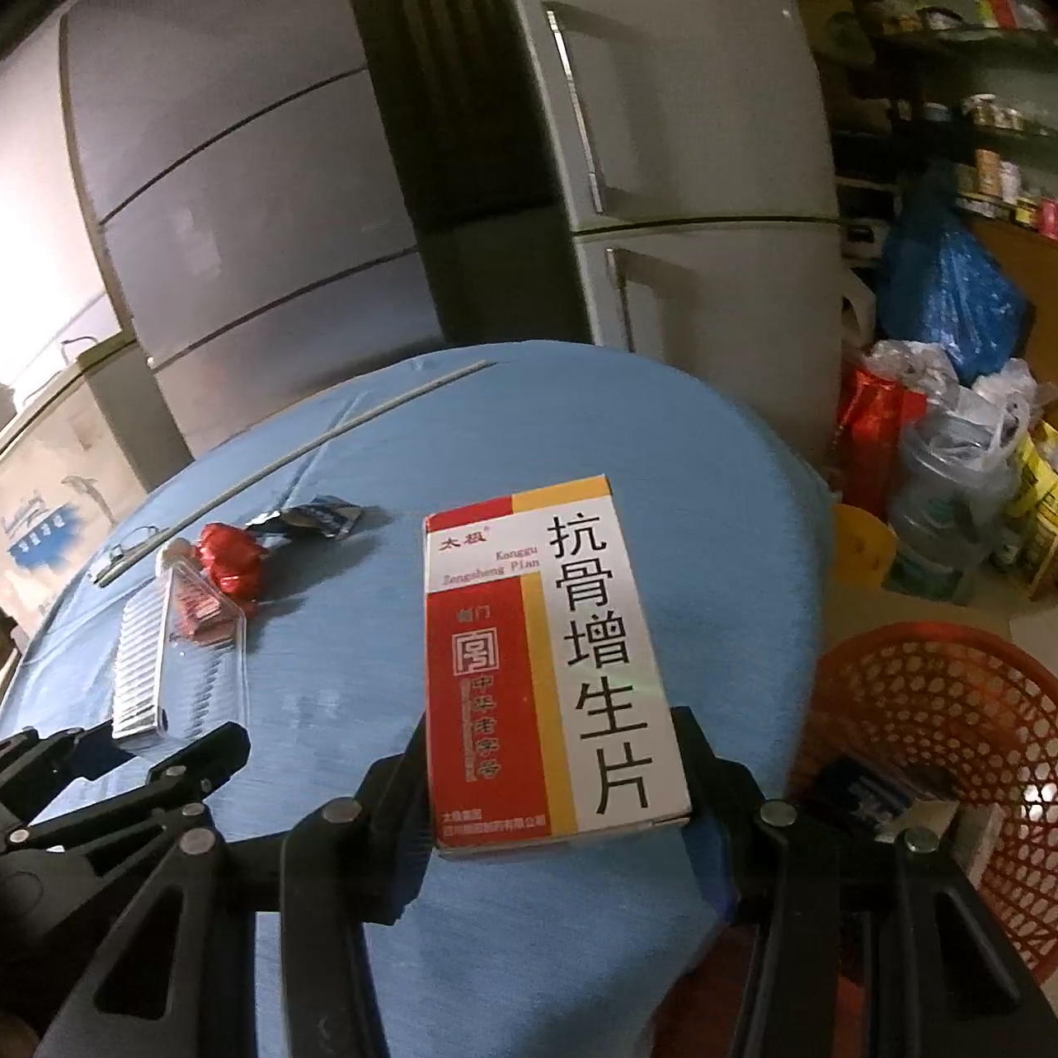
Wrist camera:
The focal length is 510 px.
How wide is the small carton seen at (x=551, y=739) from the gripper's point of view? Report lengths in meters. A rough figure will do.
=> 0.05 meters
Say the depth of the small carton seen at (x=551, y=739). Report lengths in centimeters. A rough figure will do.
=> 9 centimeters
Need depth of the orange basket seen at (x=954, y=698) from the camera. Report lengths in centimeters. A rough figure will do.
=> 27 centimeters
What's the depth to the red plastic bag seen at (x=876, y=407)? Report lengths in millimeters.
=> 882 millimeters
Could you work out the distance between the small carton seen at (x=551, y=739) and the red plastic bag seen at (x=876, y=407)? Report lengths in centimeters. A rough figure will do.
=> 113 centimeters
